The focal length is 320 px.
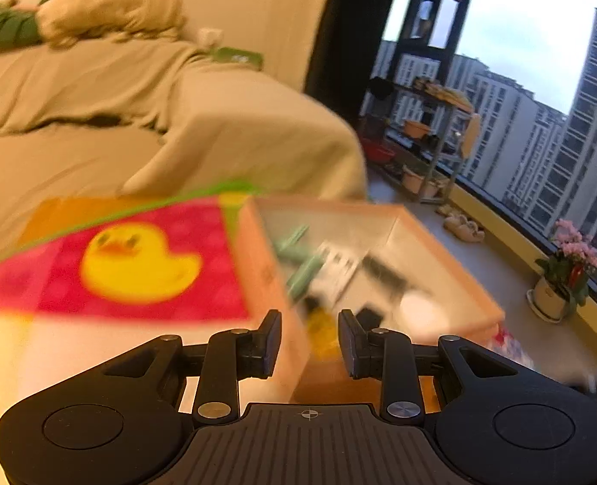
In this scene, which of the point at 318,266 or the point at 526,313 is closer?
the point at 318,266

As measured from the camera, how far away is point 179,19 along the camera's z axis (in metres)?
0.76

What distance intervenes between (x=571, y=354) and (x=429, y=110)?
2058 mm

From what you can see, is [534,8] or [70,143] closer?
[70,143]

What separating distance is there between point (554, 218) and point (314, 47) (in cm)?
215.2

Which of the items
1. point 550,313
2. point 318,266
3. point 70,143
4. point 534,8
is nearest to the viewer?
point 318,266

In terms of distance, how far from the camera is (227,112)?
0.39 metres

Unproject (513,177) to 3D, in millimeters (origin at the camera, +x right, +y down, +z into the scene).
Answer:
(1651, -498, 2035)

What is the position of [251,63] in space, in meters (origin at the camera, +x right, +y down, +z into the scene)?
(-0.149, -0.555, 0.881)

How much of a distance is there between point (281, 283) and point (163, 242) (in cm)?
17.5

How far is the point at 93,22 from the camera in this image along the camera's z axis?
0.62 m

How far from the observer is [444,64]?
2.19 m

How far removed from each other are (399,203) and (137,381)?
2.21 meters

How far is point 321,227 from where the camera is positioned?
358 mm

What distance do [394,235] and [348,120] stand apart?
0.77 metres

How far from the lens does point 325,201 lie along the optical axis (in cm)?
34.6

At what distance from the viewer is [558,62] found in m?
1.48

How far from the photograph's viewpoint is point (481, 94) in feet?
6.94

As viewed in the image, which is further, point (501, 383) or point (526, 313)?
point (526, 313)

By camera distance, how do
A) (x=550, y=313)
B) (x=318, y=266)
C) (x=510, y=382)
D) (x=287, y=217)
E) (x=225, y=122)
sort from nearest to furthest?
(x=510, y=382)
(x=318, y=266)
(x=287, y=217)
(x=225, y=122)
(x=550, y=313)

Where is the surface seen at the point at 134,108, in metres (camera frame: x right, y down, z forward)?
(-0.486, -0.391, 0.802)

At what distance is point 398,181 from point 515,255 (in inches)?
41.01

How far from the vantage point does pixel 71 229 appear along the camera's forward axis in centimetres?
29.5
